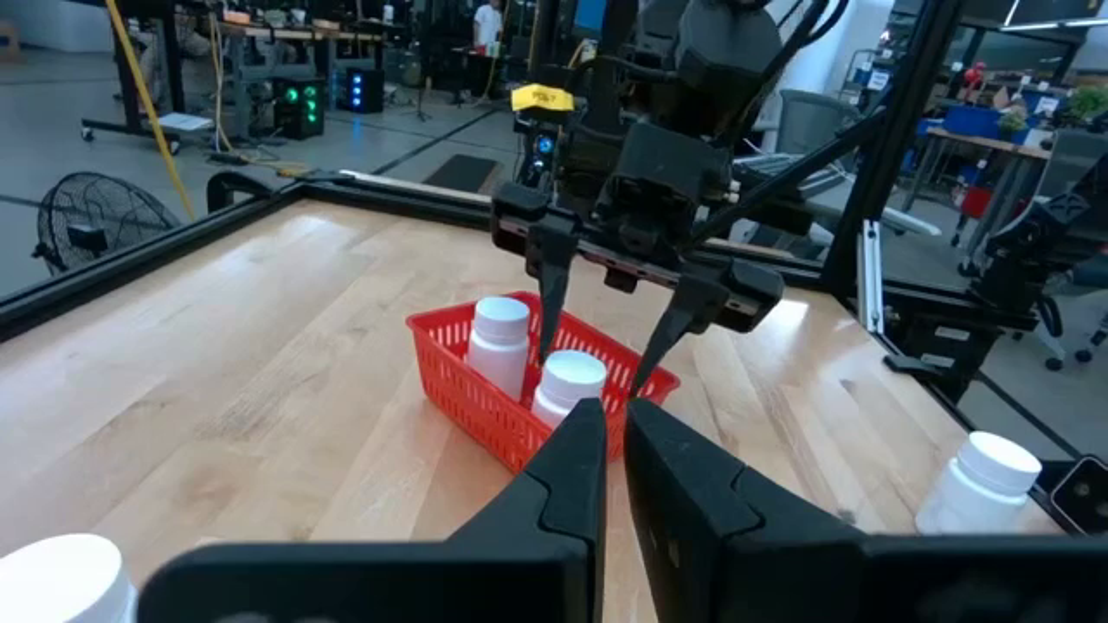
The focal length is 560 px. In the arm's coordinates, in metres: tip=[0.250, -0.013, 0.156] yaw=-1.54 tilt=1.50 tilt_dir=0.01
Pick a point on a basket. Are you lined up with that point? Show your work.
Basket: pixel (471, 390)
Where the gripper would land if it went straight down: below the image
Offset right in the image ≈ -0.040 m
Offset up in the image ≈ 0.199 m
Image right, in the arm's axes = (cos(yaw), sin(yaw)) = (cos(-1.54), sin(-1.54)) = (0.031, -1.000)
Image up, in the arm's axes = (-sin(yaw), cos(yaw)) = (1.000, 0.031)
Move = offset right × image right + offset up × image up = -0.040 × (0.031, -1.000) + 0.199 × (1.000, 0.031) = (0.198, 0.046) m
Goal = tip + move = (0.250, -0.013) + (0.198, 0.046) = (0.448, 0.033) m
Length of the move = √(0.198² + 0.046²) = 0.203 m
Lined up (within 0.02 m)? 0.203 ≥ 0.02, so no
